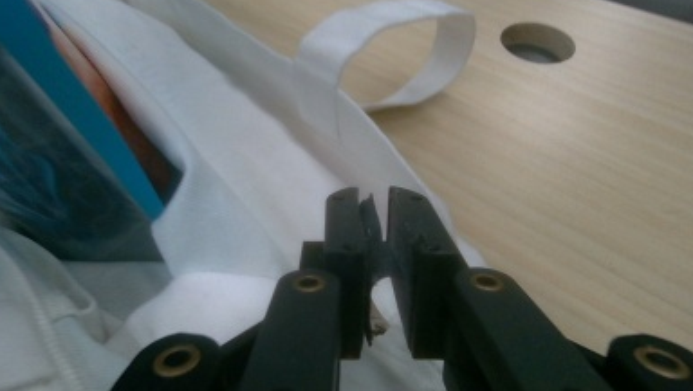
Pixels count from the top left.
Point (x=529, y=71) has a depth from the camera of 0.260 m.
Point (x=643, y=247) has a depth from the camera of 0.187 m.
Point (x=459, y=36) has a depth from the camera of 0.222 m.
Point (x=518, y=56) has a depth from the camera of 0.290 m.
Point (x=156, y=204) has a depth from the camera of 0.126 m.
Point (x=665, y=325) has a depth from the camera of 0.167 m.
